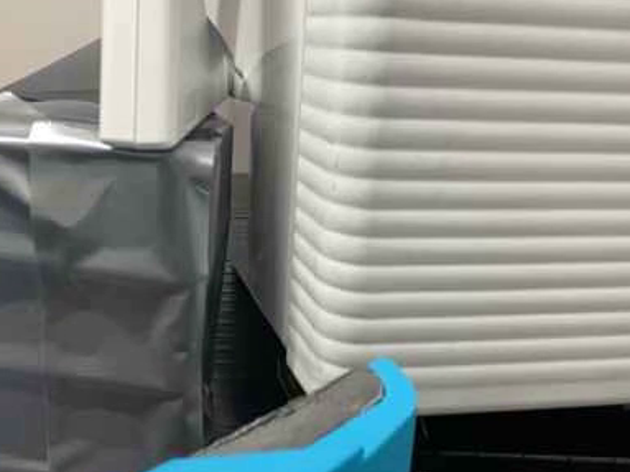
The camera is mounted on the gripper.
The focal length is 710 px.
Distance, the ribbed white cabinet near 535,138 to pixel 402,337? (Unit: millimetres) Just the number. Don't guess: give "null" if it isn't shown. 62
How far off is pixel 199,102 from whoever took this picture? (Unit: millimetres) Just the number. 213
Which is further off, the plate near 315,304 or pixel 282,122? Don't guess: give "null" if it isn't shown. null
